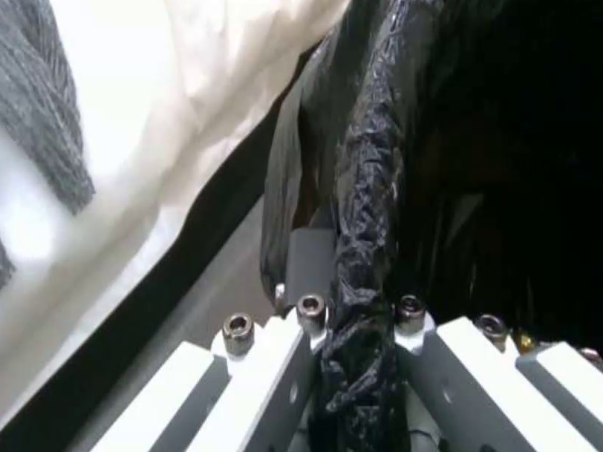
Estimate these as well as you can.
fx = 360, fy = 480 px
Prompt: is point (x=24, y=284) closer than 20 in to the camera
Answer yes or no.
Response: yes

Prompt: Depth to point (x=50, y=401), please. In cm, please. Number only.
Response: 28.3

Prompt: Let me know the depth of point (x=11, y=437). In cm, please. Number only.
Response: 26.1

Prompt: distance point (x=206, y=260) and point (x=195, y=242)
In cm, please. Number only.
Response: 2.8

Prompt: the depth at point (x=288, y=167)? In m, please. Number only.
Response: 0.159

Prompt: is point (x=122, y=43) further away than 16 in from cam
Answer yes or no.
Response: no

